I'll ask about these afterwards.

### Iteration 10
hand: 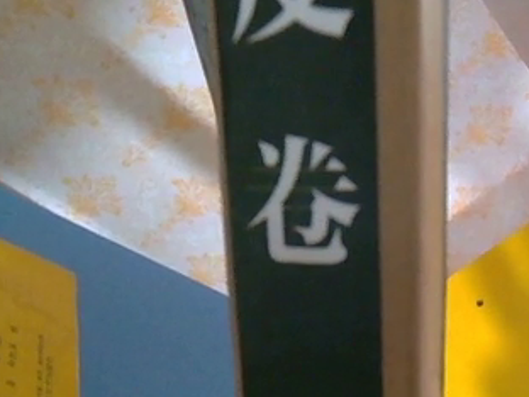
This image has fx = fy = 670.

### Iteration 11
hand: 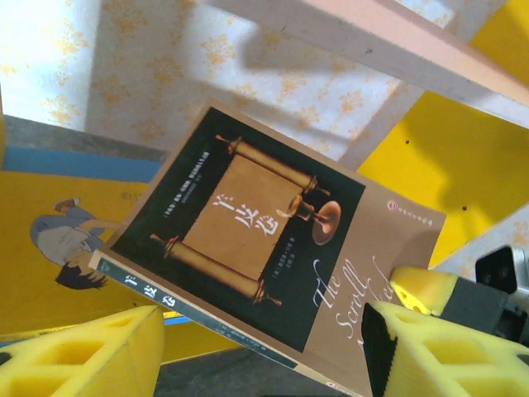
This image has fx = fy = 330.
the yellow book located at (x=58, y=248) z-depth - 26.5 cm

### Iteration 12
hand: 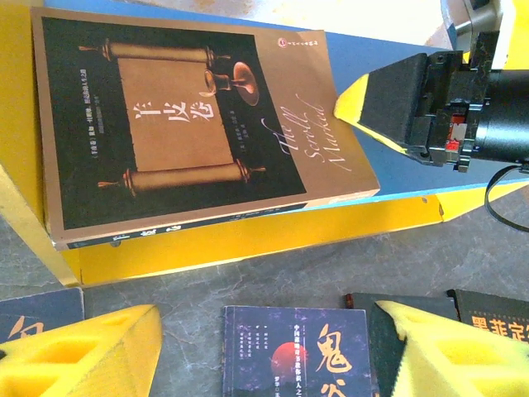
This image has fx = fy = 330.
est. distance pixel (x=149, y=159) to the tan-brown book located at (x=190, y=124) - 3.7 cm
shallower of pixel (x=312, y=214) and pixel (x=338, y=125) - pixel (x=338, y=125)
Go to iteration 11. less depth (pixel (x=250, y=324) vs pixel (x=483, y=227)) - pixel (x=250, y=324)
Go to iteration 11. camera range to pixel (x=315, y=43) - 12.1 cm
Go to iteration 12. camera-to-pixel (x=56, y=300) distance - 26.5 cm
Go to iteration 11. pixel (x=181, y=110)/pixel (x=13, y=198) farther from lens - pixel (x=181, y=110)
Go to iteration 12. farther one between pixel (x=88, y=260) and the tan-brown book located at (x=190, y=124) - pixel (x=88, y=260)
